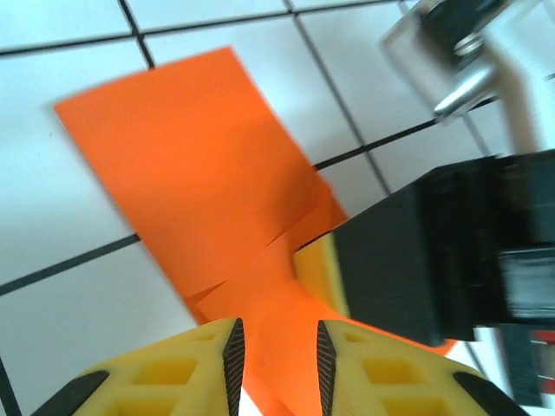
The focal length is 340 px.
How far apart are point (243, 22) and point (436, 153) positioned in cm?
15.0

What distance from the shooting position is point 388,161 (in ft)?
0.699

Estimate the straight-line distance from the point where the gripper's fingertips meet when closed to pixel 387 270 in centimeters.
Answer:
5.2

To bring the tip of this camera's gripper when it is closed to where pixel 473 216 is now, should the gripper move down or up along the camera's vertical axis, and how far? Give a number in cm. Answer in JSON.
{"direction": "up", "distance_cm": 3.2}

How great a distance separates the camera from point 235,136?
18.1 centimetres

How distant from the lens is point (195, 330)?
0.267 ft

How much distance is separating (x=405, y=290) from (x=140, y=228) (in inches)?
4.44

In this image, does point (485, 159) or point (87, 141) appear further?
point (87, 141)

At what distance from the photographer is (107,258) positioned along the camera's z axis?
14.5 centimetres

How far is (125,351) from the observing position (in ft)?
0.454

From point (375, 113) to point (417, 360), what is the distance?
18.3 cm

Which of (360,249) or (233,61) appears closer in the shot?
(360,249)

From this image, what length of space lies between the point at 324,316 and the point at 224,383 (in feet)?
0.352

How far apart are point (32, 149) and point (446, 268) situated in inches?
6.82

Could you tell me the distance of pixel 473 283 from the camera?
11.7 centimetres

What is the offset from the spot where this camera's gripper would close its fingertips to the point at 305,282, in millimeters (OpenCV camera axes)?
(13, 0, 67)

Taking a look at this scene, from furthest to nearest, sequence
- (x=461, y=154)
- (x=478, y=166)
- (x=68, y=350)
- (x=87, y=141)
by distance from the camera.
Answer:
(x=461, y=154), (x=87, y=141), (x=68, y=350), (x=478, y=166)

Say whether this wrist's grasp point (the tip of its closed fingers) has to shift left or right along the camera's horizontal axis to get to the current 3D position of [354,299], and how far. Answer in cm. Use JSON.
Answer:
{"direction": "right", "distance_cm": 2.9}

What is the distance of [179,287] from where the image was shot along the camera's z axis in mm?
152

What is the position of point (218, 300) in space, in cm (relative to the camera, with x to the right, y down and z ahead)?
(-2.6, 4.1, 15.6)

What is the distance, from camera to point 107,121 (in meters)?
0.160

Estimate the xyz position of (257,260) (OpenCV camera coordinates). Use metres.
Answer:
(-0.009, 0.024, 0.167)

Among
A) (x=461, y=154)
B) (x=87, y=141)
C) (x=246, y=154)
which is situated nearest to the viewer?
(x=87, y=141)

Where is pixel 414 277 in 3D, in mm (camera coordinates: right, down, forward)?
(49, 24, 121)

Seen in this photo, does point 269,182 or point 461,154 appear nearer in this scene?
point 269,182

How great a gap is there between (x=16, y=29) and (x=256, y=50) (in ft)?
0.386

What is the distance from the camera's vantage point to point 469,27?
0.111 meters
